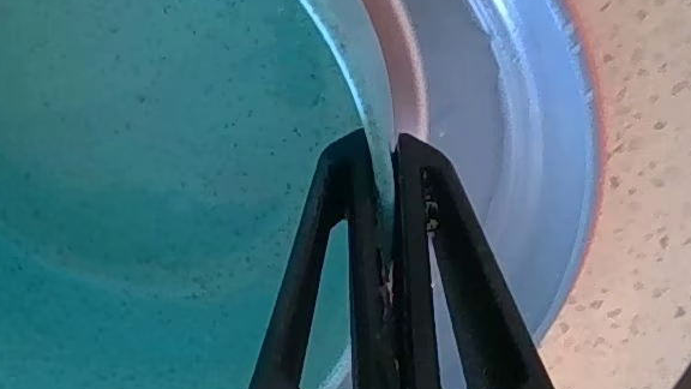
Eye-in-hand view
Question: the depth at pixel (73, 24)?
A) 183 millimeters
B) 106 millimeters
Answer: A) 183 millimeters

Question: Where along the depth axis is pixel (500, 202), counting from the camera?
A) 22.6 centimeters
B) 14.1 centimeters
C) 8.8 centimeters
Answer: A) 22.6 centimeters

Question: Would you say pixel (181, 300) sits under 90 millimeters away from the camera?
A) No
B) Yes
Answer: A) No

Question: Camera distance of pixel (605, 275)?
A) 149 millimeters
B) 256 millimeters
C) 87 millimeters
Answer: B) 256 millimeters

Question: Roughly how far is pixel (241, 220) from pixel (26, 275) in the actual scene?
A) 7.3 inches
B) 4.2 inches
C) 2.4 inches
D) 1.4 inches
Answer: C) 2.4 inches

